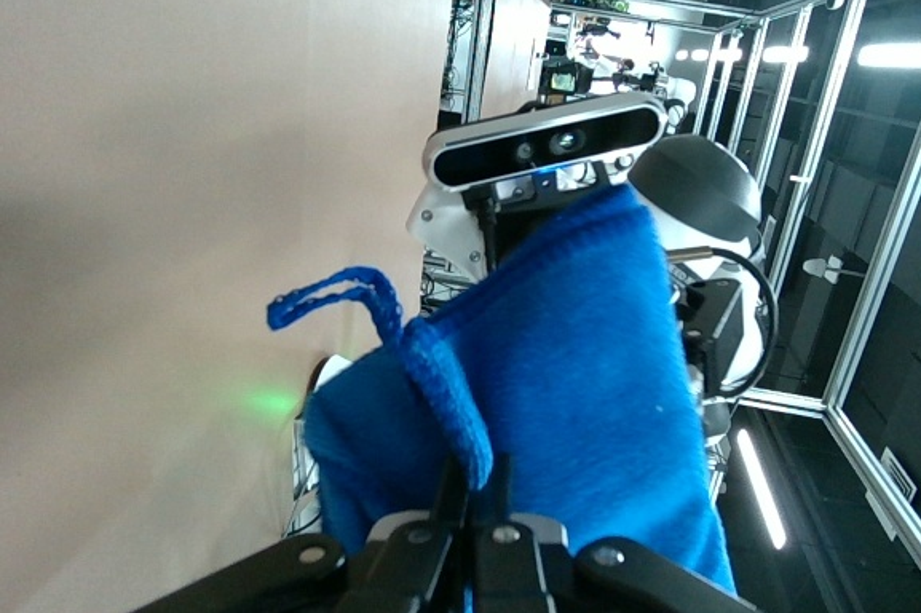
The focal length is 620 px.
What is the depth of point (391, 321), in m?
0.155
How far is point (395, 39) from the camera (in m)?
1.147
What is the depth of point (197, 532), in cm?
72.0
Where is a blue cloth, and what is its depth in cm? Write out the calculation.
Pixel: (551, 366)
Edge pixels: (322, 480), (686, 385)
Apparent size = √((686 - 322)² + (480 - 385)²) = 376 px
Real size ≈ 9.6 cm
Distance from the camera = focal length × real size / apparent size = 620 × 9.6 / 376 = 15.8 cm
